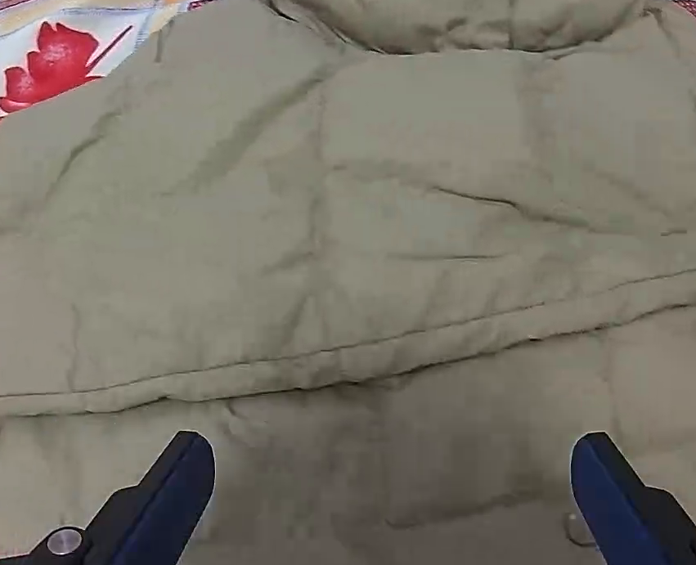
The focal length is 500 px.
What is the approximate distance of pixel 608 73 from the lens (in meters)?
0.22

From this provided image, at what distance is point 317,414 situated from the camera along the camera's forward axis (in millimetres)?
176

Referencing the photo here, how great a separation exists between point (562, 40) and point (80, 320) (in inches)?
10.75

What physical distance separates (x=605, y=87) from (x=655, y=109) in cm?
2.9

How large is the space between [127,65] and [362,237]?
0.592ft

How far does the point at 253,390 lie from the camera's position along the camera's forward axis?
0.18 m

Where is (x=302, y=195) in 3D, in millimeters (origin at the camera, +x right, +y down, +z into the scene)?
(-18, -35, 197)

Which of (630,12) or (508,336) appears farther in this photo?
(630,12)

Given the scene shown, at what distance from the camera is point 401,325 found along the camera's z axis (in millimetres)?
178

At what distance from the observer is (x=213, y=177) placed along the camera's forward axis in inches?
7.93

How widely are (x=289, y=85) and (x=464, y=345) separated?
14.2 centimetres

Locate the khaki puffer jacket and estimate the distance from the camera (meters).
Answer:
(428, 200), 0.194 meters

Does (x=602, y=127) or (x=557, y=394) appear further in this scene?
(x=602, y=127)

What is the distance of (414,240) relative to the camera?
0.616 ft

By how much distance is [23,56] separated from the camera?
28.4 centimetres

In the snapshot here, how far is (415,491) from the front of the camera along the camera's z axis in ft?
0.53

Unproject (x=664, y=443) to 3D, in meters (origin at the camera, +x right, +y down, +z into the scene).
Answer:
(0.120, 0.061, 0.158)

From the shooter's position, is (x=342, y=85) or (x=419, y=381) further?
(x=342, y=85)
